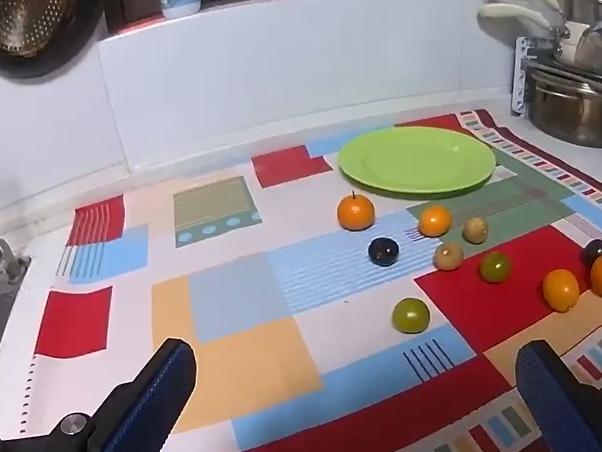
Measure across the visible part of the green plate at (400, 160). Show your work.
True span ≈ 21.5 cm
Edges: (338, 154), (494, 166)
Span in the image = √((494 - 338)² + (166 - 154)²) = 156 px
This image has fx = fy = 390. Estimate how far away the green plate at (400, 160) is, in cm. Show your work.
Depth = focal length · true span / span in the image = 390 · 21.5 / 156 = 53.8 cm
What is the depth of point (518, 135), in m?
0.633
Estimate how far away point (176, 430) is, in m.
0.225
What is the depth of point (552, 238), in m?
0.382
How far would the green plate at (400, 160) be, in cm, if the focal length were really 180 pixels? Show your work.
Depth = focal length · true span / span in the image = 180 · 21.5 / 156 = 24.8 cm
